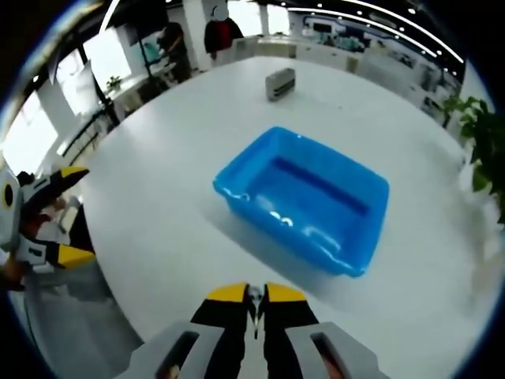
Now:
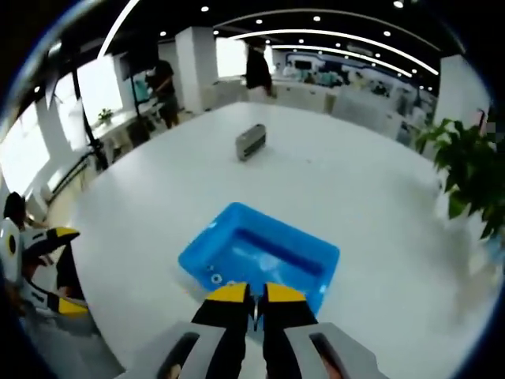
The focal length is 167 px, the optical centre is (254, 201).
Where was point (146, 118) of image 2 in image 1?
[158, 79]
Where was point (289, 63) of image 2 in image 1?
[306, 25]
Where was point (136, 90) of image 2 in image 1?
[145, 52]
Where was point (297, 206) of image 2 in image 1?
[334, 144]
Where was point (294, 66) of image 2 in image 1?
[313, 29]
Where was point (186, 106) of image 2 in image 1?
[199, 67]
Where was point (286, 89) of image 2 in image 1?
[306, 49]
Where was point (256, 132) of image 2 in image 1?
[286, 74]
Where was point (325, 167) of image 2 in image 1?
[357, 115]
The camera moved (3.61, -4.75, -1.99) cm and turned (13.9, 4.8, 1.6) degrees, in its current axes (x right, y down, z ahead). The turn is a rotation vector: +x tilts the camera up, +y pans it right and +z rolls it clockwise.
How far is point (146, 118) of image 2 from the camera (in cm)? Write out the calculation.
In image 1: (158, 79)
Lens distortion: too large to triangulate
Depth ≈ 166.5 cm
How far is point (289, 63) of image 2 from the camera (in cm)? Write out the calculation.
In image 1: (306, 25)
Lens distortion: too large to triangulate
Depth ≈ 418.2 cm
